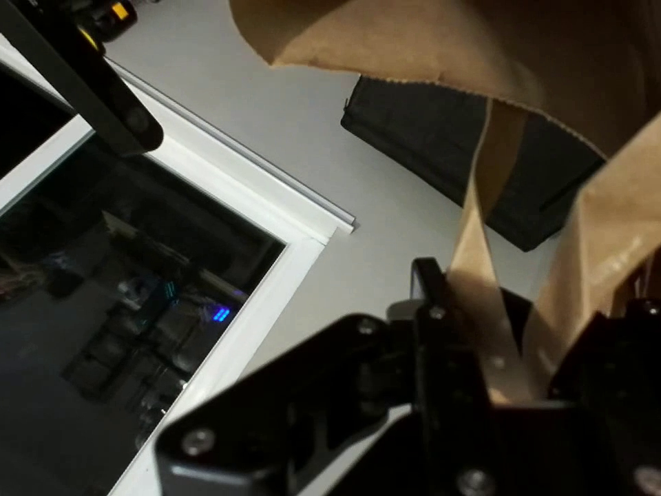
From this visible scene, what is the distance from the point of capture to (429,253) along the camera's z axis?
1427mm

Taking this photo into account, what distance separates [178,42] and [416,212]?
852 millimetres

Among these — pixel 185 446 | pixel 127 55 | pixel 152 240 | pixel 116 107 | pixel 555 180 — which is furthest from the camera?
pixel 152 240

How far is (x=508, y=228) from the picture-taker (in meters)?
1.28

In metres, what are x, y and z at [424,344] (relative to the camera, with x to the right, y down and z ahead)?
(0.020, 0.021, 0.108)

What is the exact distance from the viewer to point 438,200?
1.49 metres

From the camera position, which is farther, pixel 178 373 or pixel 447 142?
pixel 178 373

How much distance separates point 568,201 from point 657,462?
1.18m

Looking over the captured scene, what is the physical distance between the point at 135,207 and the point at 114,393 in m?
0.97

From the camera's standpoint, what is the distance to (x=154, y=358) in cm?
249.3

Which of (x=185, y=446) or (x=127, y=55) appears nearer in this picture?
(x=185, y=446)

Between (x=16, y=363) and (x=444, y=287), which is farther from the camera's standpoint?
(x=16, y=363)

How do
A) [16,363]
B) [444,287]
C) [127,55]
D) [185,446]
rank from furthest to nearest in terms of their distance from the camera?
[16,363], [127,55], [444,287], [185,446]

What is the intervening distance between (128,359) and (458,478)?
8.746ft

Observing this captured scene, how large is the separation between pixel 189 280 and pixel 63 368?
0.70 metres

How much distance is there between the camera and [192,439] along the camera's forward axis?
87 mm

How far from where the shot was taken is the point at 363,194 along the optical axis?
144.5 centimetres

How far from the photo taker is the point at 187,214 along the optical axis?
2804 mm

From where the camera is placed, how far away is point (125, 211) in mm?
2770

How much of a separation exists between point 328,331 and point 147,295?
269.1 cm

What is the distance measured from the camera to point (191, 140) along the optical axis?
1407mm

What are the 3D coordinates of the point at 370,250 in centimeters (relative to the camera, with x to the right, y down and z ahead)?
(11.0, 0.7, 139.1)

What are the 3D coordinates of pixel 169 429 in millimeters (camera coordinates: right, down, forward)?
(-28, 32, 90)
